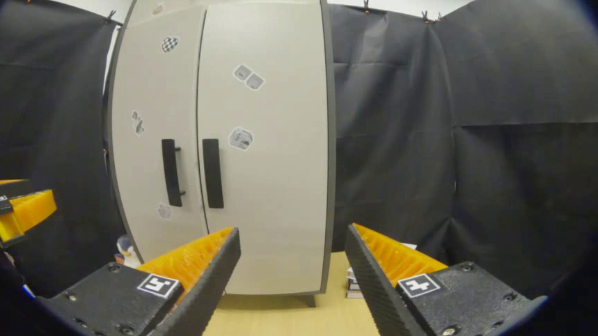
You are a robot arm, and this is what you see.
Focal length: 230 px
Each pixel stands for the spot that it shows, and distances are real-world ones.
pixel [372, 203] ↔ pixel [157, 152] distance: 0.986 m
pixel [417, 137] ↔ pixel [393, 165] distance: 0.206 m
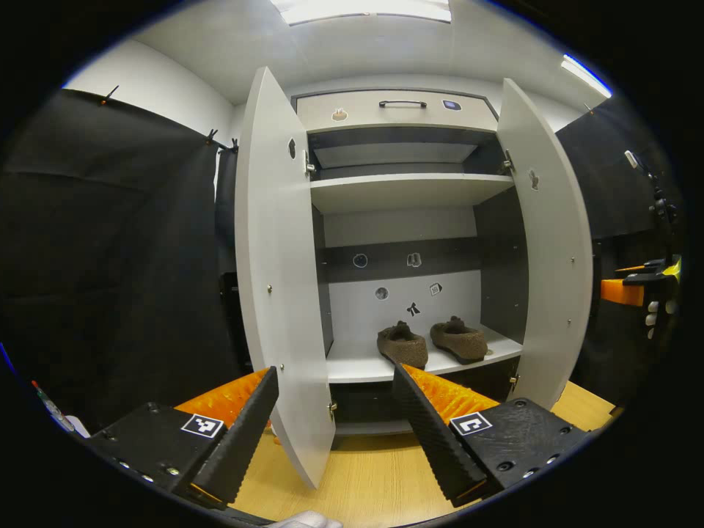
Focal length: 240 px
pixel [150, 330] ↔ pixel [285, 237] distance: 0.715 m
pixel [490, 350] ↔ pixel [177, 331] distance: 1.005 m
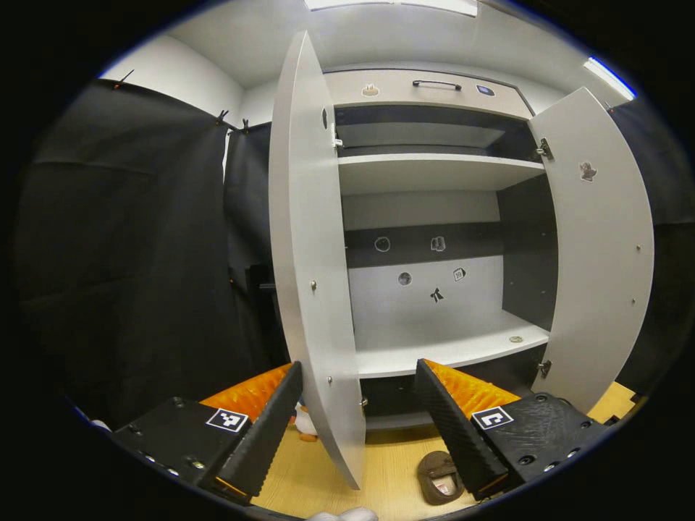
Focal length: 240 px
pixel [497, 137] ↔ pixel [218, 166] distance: 1.057 m
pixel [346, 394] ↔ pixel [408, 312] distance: 0.425 m
